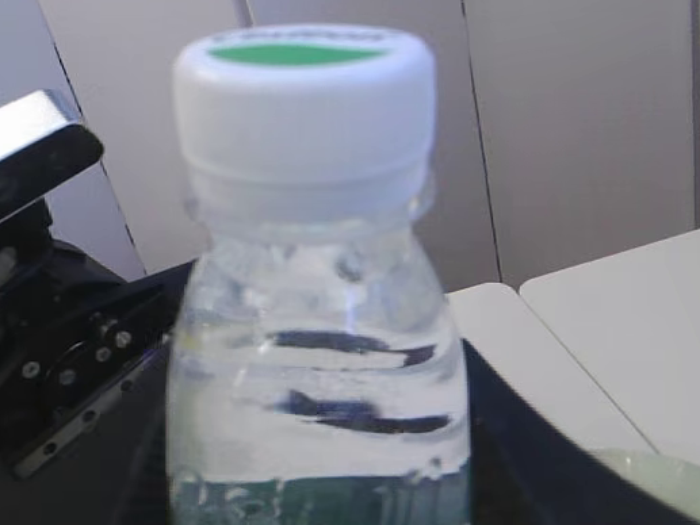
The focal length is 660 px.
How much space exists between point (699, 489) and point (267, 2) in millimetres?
797

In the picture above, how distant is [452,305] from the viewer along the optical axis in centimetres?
81.0

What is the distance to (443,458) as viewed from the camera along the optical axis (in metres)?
0.083

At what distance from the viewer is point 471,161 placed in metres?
1.140

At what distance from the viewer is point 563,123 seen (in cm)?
109.7

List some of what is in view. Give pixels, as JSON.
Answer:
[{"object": "white cap", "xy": [303, 99]}]

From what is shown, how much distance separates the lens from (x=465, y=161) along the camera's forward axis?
1141 mm

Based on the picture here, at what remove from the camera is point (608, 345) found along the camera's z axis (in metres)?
0.703

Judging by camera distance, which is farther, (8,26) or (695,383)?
(8,26)

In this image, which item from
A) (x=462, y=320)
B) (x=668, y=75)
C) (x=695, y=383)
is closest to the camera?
(x=695, y=383)

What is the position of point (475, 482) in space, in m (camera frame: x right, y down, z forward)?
(0.016, 0.028, 0.087)

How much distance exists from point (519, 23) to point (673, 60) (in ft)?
0.817

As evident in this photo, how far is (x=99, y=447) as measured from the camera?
82mm

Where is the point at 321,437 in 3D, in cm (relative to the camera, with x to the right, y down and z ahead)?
(-0.3, 2.0, 8.0)

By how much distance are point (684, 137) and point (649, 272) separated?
1.408 ft

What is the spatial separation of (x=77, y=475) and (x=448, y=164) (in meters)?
1.104

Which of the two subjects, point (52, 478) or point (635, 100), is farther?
point (635, 100)

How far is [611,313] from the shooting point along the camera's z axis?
748mm
